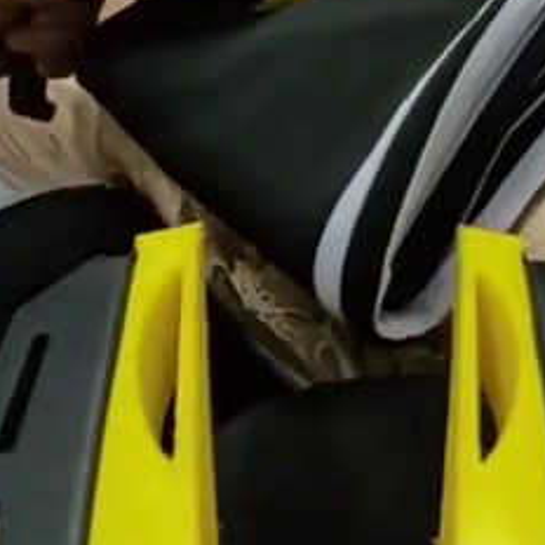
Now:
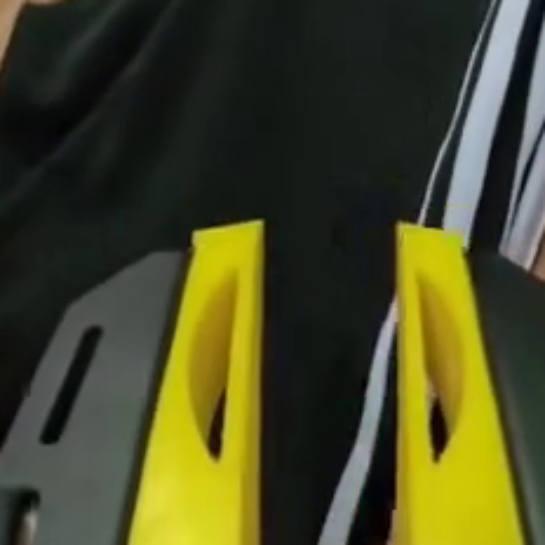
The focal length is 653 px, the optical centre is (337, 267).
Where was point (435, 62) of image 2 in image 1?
out of view
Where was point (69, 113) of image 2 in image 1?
out of view
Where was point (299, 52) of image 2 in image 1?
out of view
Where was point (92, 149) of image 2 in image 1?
out of view
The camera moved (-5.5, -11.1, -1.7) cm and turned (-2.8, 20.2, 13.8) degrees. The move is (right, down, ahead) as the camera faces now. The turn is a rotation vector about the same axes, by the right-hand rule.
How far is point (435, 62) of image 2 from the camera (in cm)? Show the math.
Match in image 1: out of view, so can't triangulate
Depth by eye ~ 26.6 cm
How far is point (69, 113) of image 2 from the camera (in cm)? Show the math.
Match in image 1: out of view, so can't triangulate
Depth by eye ~ 30.3 cm
